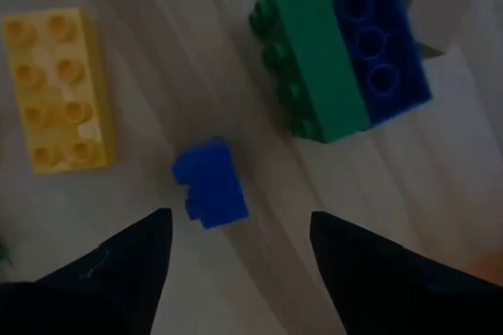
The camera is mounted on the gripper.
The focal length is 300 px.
[request] If the robot's leftward approach in the camera view was meant to end in line with the yellow block at x=60, y=88, which error did it make, stopped short or overshot?
A. overshot B. stopped short
[reply] B.
[request] Zoomed in at the top of this image and scrolling down, which of the small blue block at x=211, y=181 or the yellow block at x=60, y=88 comes into view first?
A. the small blue block B. the yellow block
[reply] B.
[request] A vertical line starts at the photo's centre and slides sideways. To cross the yellow block at x=60, y=88 before reaching a side edge, which way should it slide, right or left?
A. right B. left
[reply] B.
[request] If you removed whichever of the joined green-and-blue block at x=339, y=60 or the small blue block at x=211, y=181 is further right in the image, which would remain?
A. the small blue block B. the joined green-and-blue block
[reply] A.
[request] To stack the joined green-and-blue block at x=339, y=60 on top of the small blue block at x=211, y=181, which way across the picture must the joined green-and-blue block at x=339, y=60 be moved, left or right?
A. left B. right
[reply] A.
[request] After turning the picture upside down, would the joined green-and-blue block at x=339, y=60 end up nearer the top edge than the small blue block at x=211, y=181?
A. yes B. no
[reply] B.
